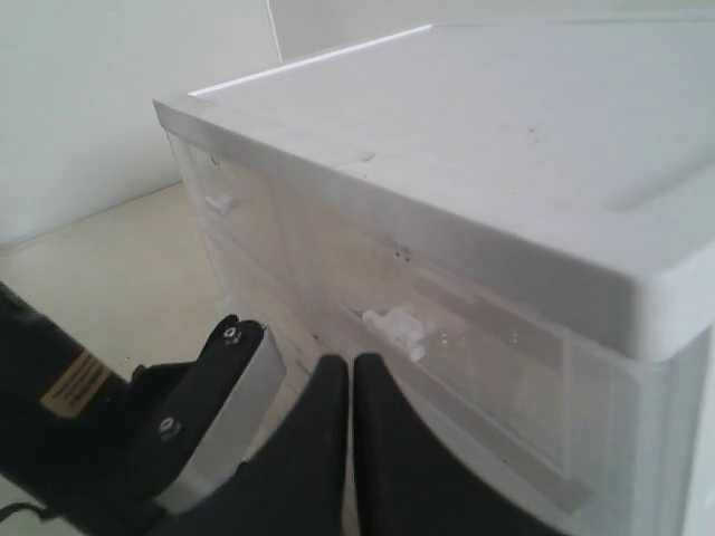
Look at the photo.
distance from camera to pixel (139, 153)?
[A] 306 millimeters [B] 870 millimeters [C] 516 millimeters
[B] 870 millimeters
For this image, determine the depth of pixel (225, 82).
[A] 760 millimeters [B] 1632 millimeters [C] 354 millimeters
[C] 354 millimeters
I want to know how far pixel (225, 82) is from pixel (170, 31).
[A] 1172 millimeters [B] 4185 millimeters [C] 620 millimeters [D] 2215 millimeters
[C] 620 millimeters
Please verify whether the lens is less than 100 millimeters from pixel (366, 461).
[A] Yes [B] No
[A] Yes
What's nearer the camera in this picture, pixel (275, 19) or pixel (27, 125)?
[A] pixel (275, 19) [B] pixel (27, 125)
[B] pixel (27, 125)
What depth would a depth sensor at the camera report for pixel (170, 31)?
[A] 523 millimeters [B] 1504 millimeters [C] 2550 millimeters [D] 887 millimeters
[D] 887 millimeters
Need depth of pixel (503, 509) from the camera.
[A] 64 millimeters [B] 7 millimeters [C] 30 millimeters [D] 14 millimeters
[A] 64 millimeters
